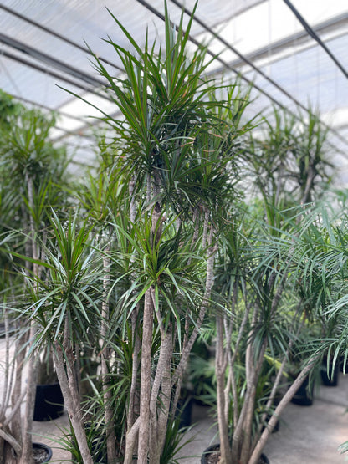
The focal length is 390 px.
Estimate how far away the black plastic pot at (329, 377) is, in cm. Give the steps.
Edges: (325, 358), (323, 385)
True size ≈ 34.7 cm
Size in pixels = √((325 − 323)² + (385 − 358)²) = 27 px
Depth = focal length × true size ÷ size in pixels = 390 × 34.7 ÷ 27 = 501.2 cm
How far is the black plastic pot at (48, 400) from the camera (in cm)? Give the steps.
Edges: (48, 384), (48, 421)
True size ≈ 31.7 cm
Size in pixels = 421 − 384 = 37 px
Depth = focal length × true size ÷ size in pixels = 390 × 31.7 ÷ 37 = 334.1 cm
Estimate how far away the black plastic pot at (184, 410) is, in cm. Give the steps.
Edges: (185, 397), (183, 429)
True size ≈ 28.1 cm
Size in pixels = √((185 − 183)² + (429 − 397)²) = 32 px
Depth = focal length × true size ÷ size in pixels = 390 × 28.1 ÷ 32 = 342.5 cm
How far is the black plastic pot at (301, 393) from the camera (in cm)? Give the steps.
Edges: (308, 377), (291, 403)
True size ≈ 33.3 cm
Size in pixels = √((308 − 291)² + (403 − 377)²) = 31 px
Depth = focal length × true size ÷ size in pixels = 390 × 33.3 ÷ 31 = 418.9 cm
